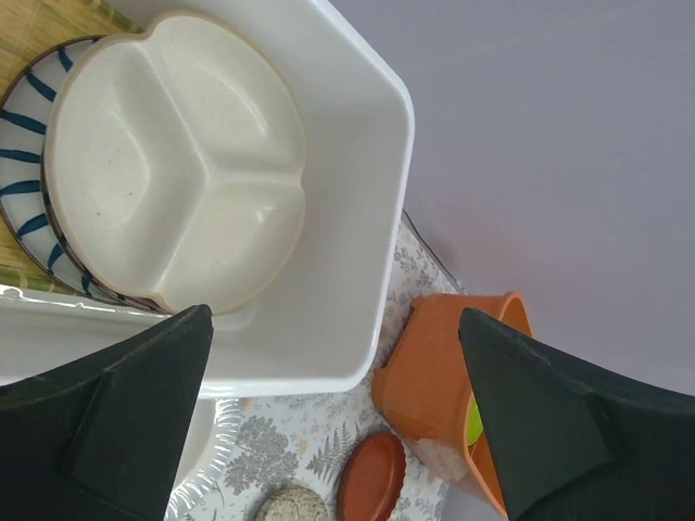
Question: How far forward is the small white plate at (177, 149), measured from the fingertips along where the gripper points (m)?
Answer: Approximately 0.166 meters

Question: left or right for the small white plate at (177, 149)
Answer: Left

